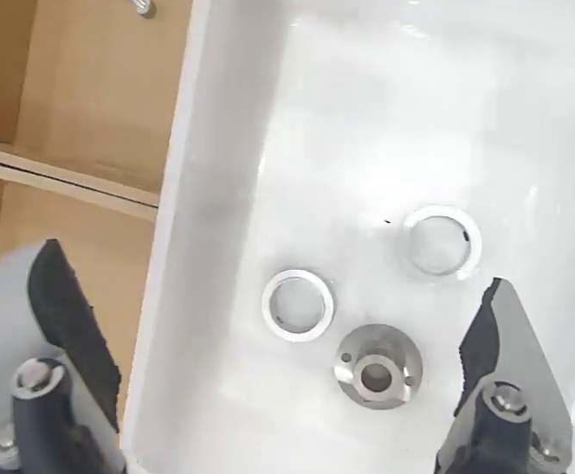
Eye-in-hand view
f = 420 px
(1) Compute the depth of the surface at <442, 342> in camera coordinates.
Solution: Somewhere near 262 mm.
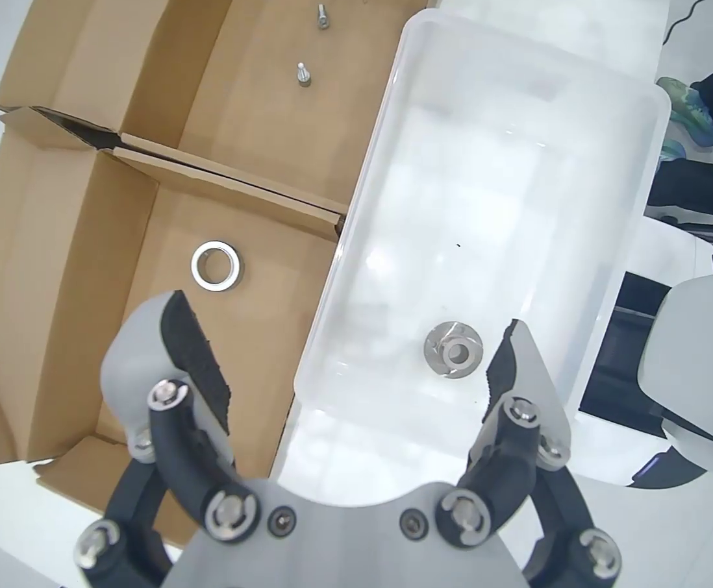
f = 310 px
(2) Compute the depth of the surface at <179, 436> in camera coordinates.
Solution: Somewhere near 69 mm.
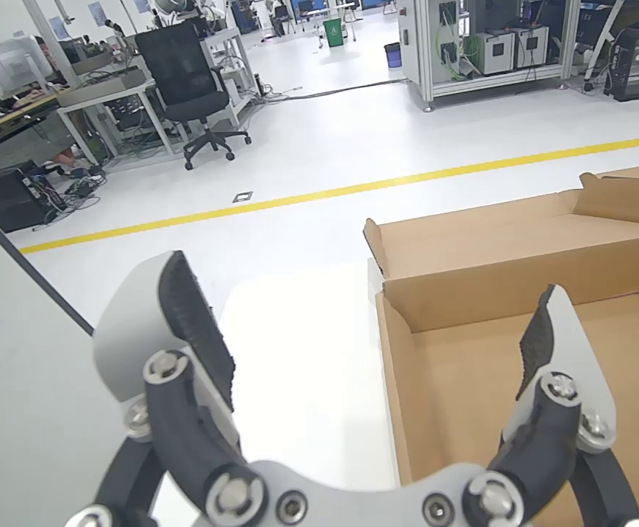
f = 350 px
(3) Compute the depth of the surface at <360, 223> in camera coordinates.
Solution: Somewhere near 1869 mm.
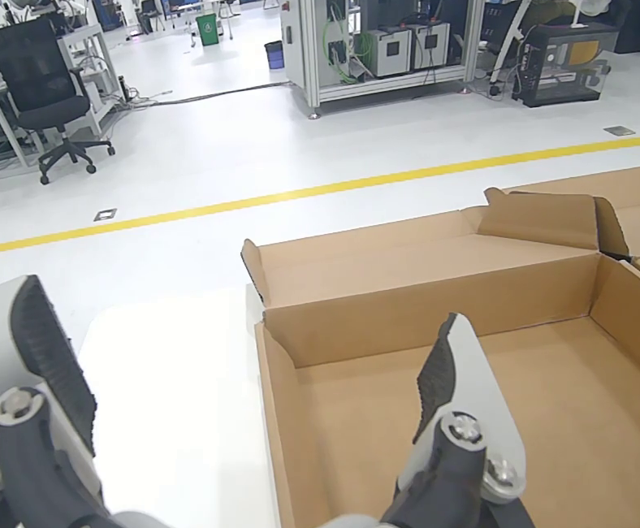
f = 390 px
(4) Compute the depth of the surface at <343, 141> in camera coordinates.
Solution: Somewhere near 2701 mm.
